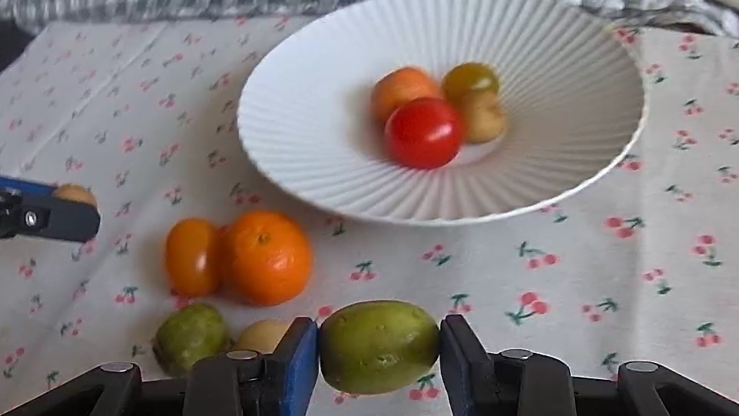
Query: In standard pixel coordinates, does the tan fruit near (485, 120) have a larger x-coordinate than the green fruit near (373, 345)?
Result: yes
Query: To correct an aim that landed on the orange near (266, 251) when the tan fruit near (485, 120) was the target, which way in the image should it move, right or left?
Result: right
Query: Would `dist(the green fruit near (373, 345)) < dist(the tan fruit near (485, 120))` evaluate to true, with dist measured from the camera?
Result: yes
